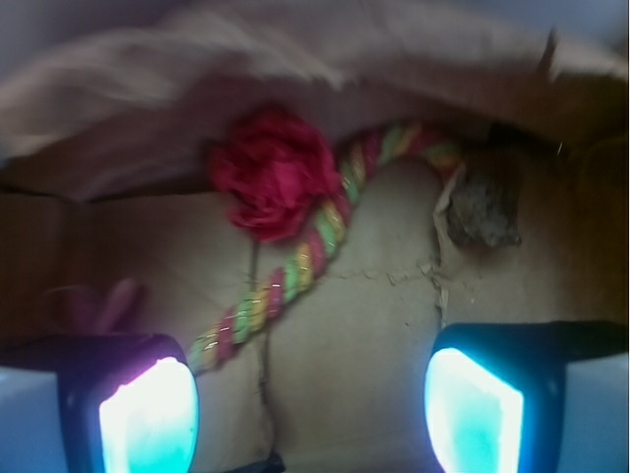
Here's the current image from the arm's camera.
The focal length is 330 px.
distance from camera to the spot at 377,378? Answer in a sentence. I'd estimate 18.8 centimeters.
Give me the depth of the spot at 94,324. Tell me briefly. Maybe 18.3 centimeters.
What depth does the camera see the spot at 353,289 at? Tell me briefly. Roughly 19.7 centimeters.
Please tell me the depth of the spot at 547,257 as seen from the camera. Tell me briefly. Depth: 18.8 centimeters.
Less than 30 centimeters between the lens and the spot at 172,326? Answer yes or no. Yes
